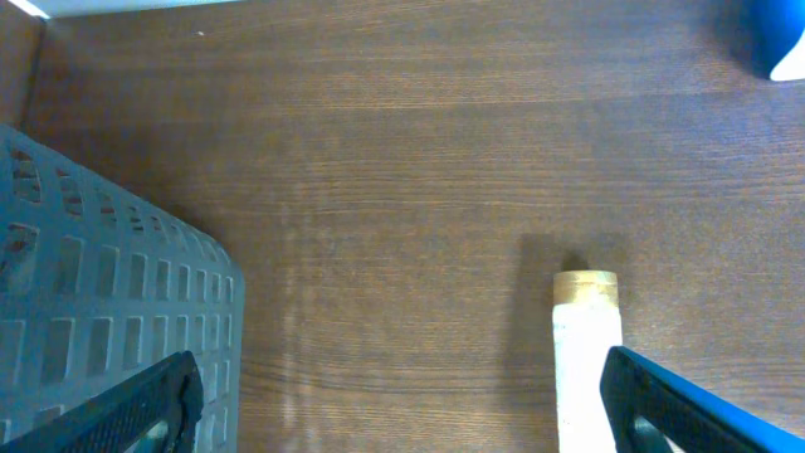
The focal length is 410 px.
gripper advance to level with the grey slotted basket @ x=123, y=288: 4.4 inches
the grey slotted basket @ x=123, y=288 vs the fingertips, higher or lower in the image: Higher
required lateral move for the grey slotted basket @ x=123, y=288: Left
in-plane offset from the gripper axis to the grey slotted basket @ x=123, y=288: Left by 6.0 inches and down by 2.2 inches
